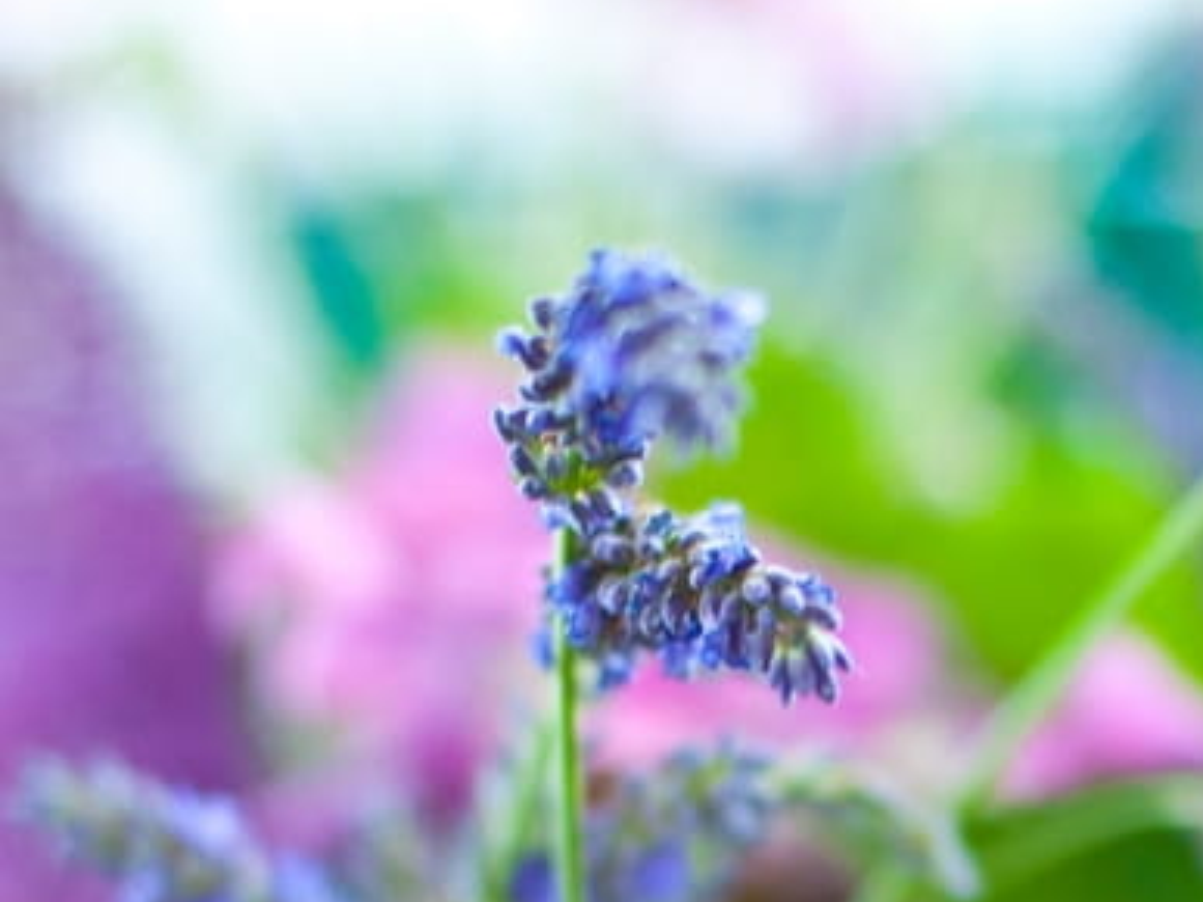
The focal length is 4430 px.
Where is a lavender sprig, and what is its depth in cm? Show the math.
Pixel: (595, 474)
Endpoints: (579, 275), (788, 701)
Size in pixels = sqrt((788 - 579)^2 + (701 - 275)^2) = 475 px
True size: about 3.1 cm
Depth = focal length * true size / size in pixels = 4430 * 3.1 / 475 = 28.9 cm
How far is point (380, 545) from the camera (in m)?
0.456
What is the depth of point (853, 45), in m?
0.593
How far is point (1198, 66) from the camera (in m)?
0.745
